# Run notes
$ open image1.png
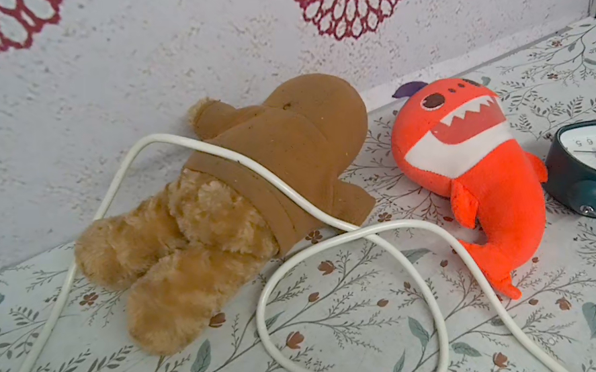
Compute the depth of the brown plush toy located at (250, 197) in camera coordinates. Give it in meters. 0.376 meters.
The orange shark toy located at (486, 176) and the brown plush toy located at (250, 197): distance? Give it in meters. 0.204 meters.
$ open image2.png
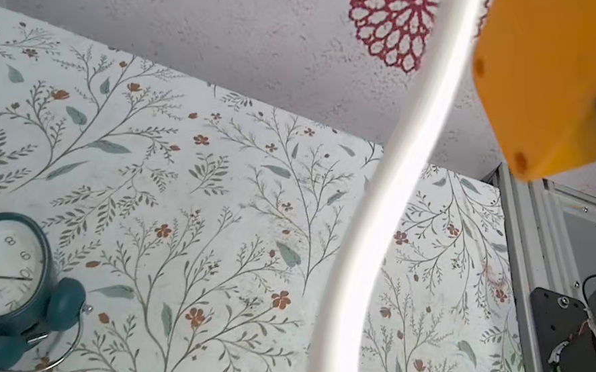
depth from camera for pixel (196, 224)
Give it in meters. 0.456 meters.
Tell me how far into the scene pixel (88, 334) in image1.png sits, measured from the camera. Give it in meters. 0.419 meters.
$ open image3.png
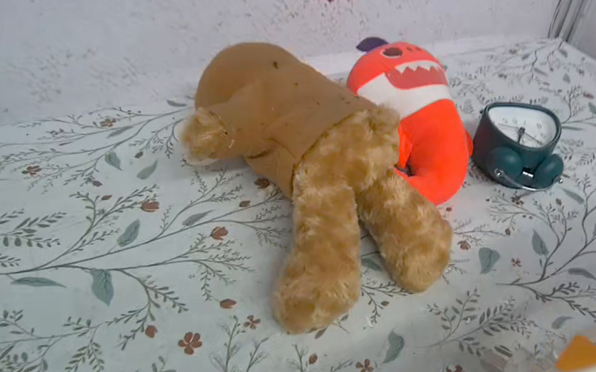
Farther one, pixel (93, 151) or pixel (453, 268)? Pixel (93, 151).
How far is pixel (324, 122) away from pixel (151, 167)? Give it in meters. 0.204 meters.
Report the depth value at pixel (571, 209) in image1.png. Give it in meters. 0.407 meters.
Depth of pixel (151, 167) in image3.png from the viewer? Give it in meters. 0.479 meters.
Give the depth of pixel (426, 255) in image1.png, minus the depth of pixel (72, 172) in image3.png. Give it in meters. -0.073 meters.
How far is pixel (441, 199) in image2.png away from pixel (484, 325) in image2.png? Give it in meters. 0.165 meters.
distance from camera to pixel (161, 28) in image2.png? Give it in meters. 0.648 meters.
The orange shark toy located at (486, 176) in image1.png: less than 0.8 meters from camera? Yes.
